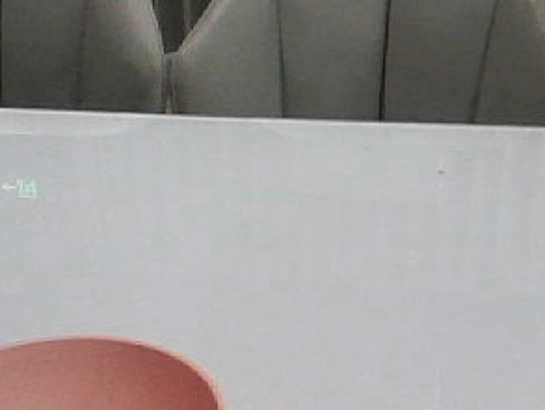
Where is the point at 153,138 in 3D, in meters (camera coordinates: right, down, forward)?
(-0.108, -0.060, 0.841)

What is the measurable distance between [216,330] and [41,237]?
0.184 metres

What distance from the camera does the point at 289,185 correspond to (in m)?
0.733

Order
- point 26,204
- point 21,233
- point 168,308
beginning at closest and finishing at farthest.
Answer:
point 168,308 → point 21,233 → point 26,204

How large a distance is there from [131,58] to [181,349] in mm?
671

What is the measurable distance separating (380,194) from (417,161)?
86 millimetres

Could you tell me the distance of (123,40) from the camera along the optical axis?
112.0cm

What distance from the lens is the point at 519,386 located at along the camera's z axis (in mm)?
463

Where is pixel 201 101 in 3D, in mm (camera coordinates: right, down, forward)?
(-85, -123, 1108)

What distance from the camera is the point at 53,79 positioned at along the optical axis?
121.0 centimetres

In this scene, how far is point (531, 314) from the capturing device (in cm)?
53.3

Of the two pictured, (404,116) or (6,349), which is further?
(404,116)

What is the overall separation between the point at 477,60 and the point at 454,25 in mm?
51

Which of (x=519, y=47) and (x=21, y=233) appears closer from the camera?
(x=21, y=233)

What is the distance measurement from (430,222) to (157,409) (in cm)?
33.1

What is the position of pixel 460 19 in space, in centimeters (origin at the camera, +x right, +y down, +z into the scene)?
(22.6, -22.2, 111.2)

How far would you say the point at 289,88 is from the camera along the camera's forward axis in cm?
116.5

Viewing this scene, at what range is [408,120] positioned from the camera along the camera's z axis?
1164 millimetres

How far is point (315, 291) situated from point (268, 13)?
2.145 ft

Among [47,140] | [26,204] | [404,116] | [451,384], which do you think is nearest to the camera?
[451,384]

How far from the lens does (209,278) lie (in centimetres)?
58.1

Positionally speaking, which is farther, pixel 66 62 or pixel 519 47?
pixel 66 62

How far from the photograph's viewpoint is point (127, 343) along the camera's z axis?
39.7 cm
